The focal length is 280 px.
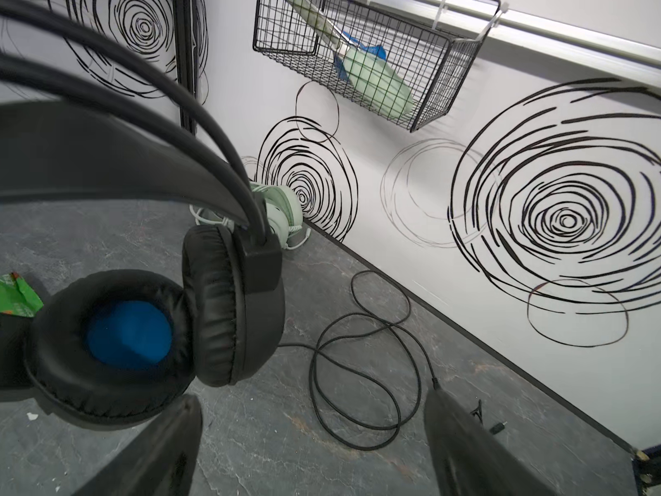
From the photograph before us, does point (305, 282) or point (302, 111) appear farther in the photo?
point (302, 111)

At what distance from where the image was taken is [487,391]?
467mm

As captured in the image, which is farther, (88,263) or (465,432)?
(88,263)

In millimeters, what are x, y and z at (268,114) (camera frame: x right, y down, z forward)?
(-156, -307, 673)

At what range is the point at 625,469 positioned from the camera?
44.0 cm

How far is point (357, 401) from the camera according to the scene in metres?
0.39

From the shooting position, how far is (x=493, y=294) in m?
0.53

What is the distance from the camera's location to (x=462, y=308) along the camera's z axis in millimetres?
571

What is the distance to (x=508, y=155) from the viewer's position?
17.48 inches

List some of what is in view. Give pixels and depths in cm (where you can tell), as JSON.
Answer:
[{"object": "mint-green headphones", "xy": [282, 210], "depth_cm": 51.4}, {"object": "black headphones", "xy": [129, 335]}]

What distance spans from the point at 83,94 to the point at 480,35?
449mm

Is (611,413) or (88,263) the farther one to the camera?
(611,413)

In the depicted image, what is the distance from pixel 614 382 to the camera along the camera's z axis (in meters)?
0.47

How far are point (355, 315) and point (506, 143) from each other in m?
0.35

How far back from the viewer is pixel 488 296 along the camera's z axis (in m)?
0.54

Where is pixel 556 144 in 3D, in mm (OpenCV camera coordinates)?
(311, -135, 408)

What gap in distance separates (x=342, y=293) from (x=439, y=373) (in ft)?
0.66

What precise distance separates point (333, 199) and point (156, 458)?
2.009ft
